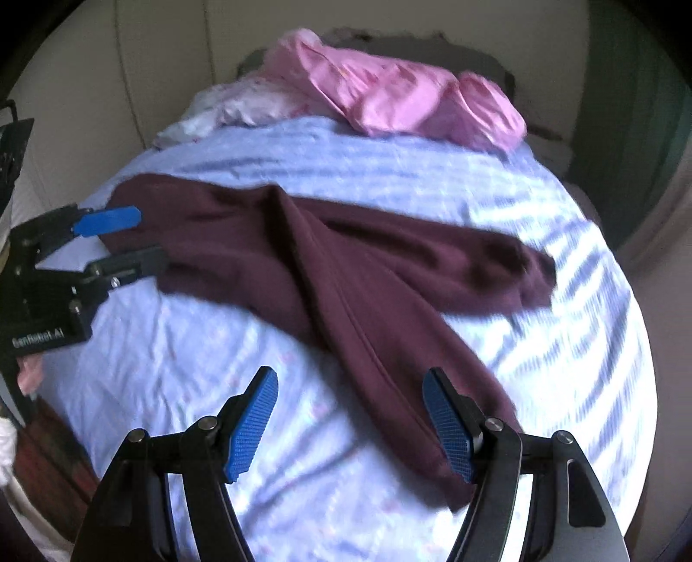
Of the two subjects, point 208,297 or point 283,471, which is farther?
point 208,297

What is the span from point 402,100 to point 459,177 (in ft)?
0.917

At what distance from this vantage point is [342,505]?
0.191 m

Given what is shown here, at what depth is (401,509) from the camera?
7.26 inches

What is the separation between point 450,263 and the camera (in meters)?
0.341

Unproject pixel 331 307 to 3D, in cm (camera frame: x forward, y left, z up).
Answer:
(26.6, 1.8, -1.1)

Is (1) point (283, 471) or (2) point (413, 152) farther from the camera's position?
(2) point (413, 152)

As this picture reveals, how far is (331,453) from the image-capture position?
224mm

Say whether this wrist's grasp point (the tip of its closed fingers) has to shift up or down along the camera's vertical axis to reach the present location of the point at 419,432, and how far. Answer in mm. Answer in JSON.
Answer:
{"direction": "down", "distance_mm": 81}

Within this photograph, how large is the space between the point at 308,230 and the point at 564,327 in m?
0.371

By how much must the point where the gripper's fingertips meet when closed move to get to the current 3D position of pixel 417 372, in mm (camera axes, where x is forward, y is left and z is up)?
(102, -60, -33)

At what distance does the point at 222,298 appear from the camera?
30.8cm

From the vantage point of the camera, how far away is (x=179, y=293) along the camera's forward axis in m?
0.330

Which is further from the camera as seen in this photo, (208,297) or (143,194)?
(143,194)

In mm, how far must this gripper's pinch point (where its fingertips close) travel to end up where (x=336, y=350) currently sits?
124

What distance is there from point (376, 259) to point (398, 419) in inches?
7.90

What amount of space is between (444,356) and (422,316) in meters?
0.049

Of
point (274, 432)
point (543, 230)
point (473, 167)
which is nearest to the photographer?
point (274, 432)

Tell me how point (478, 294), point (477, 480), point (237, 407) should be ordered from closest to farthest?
1. point (477, 480)
2. point (237, 407)
3. point (478, 294)

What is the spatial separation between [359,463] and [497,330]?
0.711 ft

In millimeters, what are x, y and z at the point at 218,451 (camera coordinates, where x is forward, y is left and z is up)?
(63, 39, -46)

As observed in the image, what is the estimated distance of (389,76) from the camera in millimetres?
555

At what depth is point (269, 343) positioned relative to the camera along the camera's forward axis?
0.295 metres

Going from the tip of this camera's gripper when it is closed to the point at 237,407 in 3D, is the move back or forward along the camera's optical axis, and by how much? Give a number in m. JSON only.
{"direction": "back", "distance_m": 0.048}

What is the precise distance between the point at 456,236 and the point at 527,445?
1.132ft

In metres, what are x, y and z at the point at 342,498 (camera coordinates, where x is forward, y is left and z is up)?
(0.195, 0.007, -0.188)

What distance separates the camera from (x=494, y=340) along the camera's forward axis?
27.9 cm
